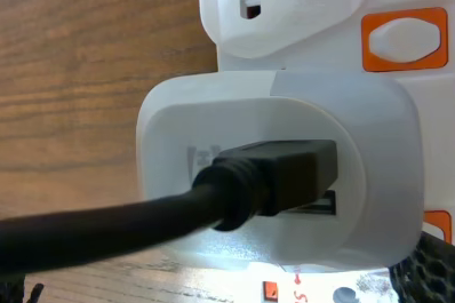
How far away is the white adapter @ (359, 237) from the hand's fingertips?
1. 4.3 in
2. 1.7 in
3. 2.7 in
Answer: 2
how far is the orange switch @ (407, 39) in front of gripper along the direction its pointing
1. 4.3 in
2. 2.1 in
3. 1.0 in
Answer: 3
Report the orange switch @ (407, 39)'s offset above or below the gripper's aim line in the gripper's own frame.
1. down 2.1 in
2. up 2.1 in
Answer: 2
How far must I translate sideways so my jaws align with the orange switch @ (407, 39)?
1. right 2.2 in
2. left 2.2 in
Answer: 1
